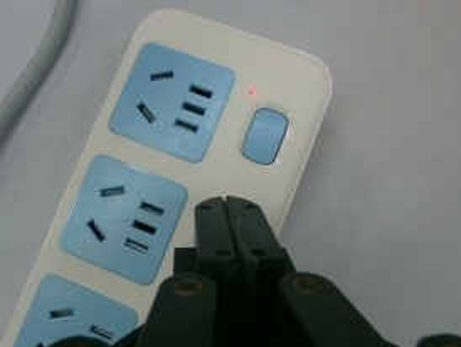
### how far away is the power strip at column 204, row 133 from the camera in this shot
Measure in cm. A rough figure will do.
The power strip at column 204, row 133 sits about 13 centimeters away.

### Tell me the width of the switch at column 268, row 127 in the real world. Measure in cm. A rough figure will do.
Something like 1 centimeter.

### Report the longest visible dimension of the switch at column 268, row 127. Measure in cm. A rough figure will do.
around 2 centimeters

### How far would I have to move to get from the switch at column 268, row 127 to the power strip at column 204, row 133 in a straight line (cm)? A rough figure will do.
Just about 2 centimeters.

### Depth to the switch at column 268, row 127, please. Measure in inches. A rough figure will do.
Roughly 5 inches.

